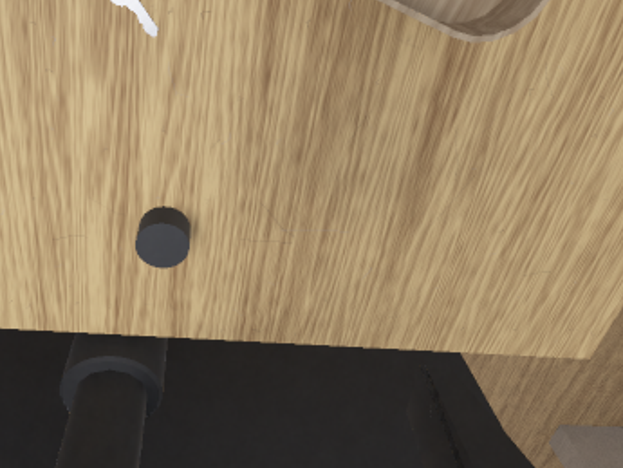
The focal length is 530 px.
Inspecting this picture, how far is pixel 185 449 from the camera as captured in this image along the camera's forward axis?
0.582 m

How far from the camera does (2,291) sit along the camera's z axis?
16.13 inches

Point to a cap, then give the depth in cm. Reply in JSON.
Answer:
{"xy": [163, 237], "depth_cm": 38.0}

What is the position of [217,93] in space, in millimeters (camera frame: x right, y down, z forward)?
(-66, -97, 355)

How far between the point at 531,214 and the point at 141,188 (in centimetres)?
31.4

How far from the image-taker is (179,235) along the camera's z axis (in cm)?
38.2

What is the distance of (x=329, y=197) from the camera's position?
0.416 m

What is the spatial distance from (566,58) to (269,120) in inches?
8.31

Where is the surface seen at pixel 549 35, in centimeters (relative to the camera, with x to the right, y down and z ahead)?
(16.0, -13.7, 37.7)

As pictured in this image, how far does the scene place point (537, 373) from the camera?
163.4 centimetres

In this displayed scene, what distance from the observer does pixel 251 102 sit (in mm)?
363

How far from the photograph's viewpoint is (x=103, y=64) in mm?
331

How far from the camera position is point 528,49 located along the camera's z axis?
38.0 centimetres
